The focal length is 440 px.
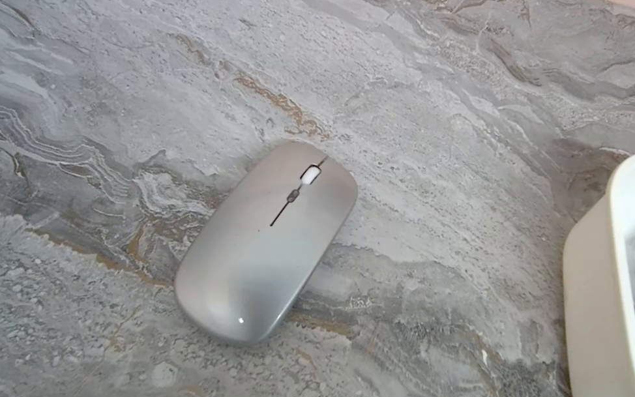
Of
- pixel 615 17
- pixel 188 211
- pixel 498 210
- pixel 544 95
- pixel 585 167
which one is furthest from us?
pixel 615 17

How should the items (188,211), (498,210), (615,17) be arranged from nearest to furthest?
1. (188,211)
2. (498,210)
3. (615,17)

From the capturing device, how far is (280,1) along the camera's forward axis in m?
0.335

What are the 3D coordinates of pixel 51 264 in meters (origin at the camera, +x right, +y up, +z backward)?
(-0.121, -0.029, -0.227)

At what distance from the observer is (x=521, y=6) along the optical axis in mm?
376

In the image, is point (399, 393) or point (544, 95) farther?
point (544, 95)

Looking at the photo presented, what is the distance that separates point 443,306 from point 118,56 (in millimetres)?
241

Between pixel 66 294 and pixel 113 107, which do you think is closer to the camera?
pixel 66 294

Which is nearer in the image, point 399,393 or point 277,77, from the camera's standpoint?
point 399,393

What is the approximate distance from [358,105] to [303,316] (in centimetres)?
13.9

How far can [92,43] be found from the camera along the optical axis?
294mm

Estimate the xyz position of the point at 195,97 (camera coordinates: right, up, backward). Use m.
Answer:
(-0.071, 0.058, -0.283)

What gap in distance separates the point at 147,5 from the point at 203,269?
0.194 metres

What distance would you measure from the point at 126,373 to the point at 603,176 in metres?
0.314

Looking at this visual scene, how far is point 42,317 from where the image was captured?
0.215 meters

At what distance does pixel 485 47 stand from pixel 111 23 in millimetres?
269

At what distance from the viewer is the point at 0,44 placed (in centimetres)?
28.6

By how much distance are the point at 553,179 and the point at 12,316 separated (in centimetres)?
31.0

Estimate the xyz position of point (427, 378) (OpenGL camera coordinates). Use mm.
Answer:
(56, -85, -214)

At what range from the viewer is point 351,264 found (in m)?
0.240

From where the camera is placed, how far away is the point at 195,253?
214 millimetres

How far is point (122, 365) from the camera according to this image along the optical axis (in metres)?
0.208

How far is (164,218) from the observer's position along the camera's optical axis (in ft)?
0.798
